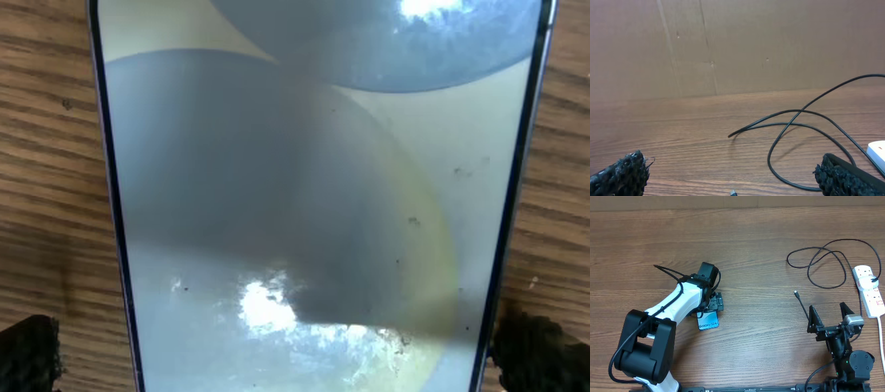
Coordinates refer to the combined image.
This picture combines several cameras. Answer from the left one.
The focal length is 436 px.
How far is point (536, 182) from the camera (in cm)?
8.5
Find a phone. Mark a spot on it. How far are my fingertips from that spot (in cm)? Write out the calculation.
Where the fingertips would meet: at (262, 340), depth: about 9.5 cm
Phone: at (305, 187), depth: about 8.3 cm
Forward = object depth - fingertip depth = 8.3 - 9.5 = -1.2 cm
Right of the fingertips: about 0.8 cm
Down from the fingertips: about -3.4 cm
Straight-line distance = sqrt(forward^2 + right^2 + down^2) = sqrt((-1.2)^2 + 0.8^2 + (-3.4)^2) = 3.7 cm
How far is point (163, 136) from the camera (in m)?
0.082
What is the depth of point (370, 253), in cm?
8.7
